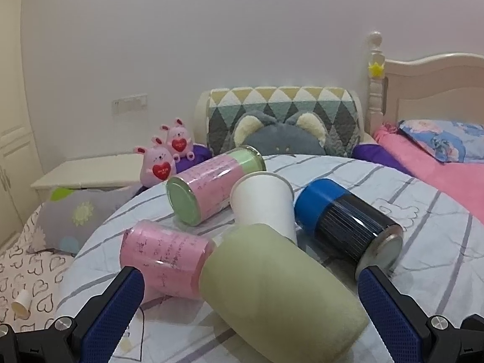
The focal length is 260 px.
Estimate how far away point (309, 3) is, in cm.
94.9
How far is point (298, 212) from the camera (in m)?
0.27
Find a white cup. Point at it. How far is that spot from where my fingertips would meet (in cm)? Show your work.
Where the fingertips would meet: at (248, 260), depth ≈ 13.1 cm
White cup: at (265, 203), depth ≈ 24.7 cm
Ahead = object depth - fingertip depth = 24.7 - 13.1 = 11.6 cm
Right of the fingertips ≈ 1.5 cm
Down from the fingertips ≈ -2.5 cm
Total distance = sqrt(ahead^2 + right^2 + down^2) = sqrt(11.6^2 + 1.5^2 + (-2.5)^2) = 12.0 cm
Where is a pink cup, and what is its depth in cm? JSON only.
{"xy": [165, 253], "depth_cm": 19.0}
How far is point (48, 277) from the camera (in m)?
0.75
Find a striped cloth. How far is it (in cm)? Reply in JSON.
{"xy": [443, 253], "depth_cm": 22.7}
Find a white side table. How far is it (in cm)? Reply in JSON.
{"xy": [91, 173], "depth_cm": 120.1}
